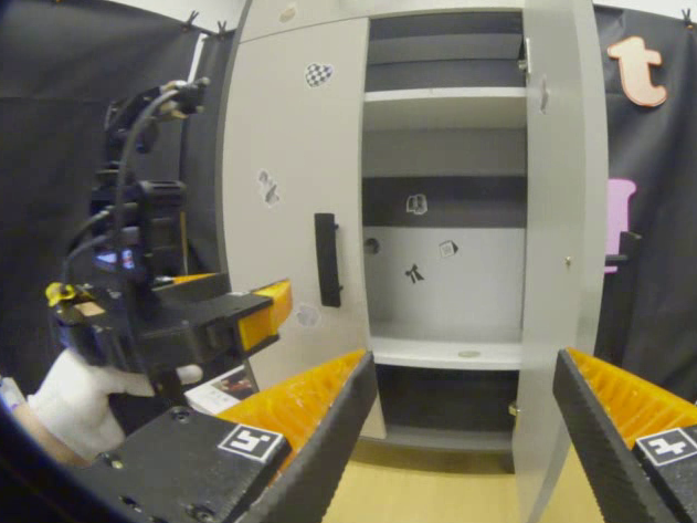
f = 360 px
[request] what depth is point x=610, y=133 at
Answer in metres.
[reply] 0.745
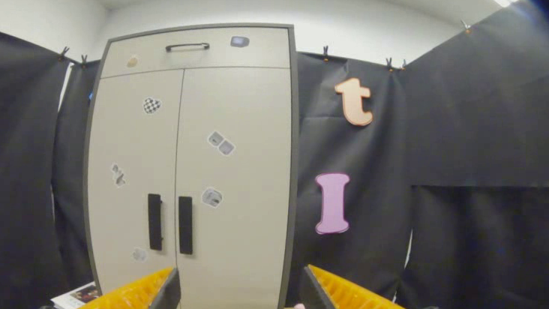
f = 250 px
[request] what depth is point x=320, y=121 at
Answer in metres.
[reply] 1.143
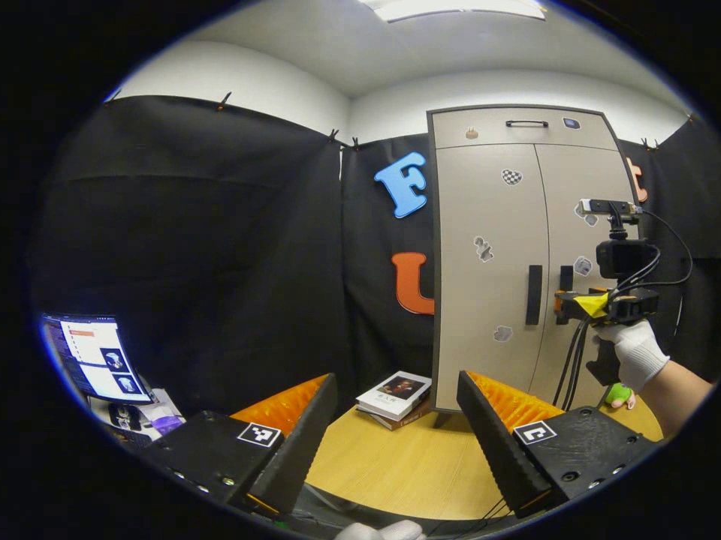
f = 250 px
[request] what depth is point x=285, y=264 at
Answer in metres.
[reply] 0.917
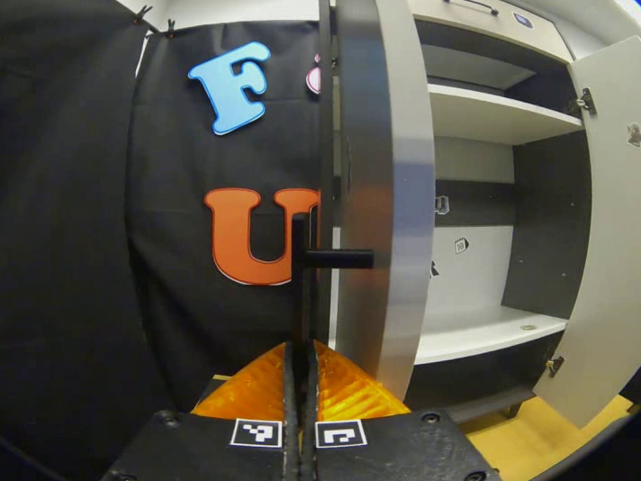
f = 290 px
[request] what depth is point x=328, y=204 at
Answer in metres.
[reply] 0.316
